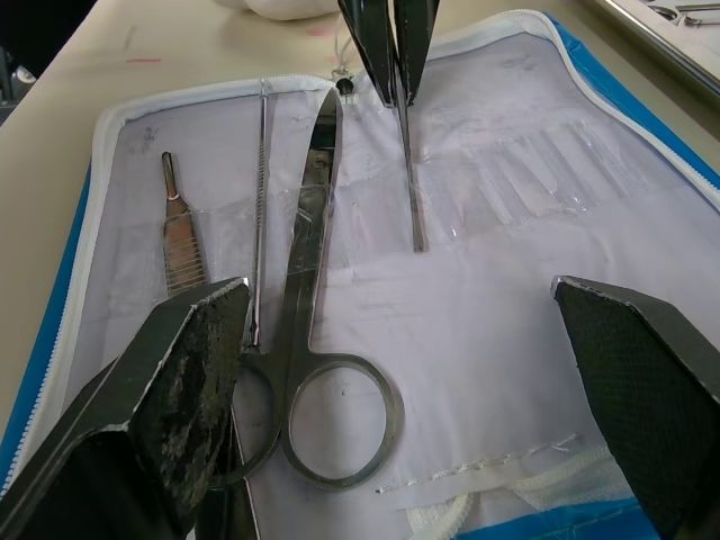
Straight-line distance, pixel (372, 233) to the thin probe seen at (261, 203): 3.4 cm.
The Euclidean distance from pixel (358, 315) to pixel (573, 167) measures 7.3 cm.
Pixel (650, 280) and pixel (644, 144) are 4.8 cm apart.
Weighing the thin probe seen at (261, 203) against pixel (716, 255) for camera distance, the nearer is pixel (716, 255).
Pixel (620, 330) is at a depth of 8.1 cm.
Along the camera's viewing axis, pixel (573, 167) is 12.1 cm out.
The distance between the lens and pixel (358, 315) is 10.4 cm.
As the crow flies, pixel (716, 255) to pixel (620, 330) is 4.0 cm.
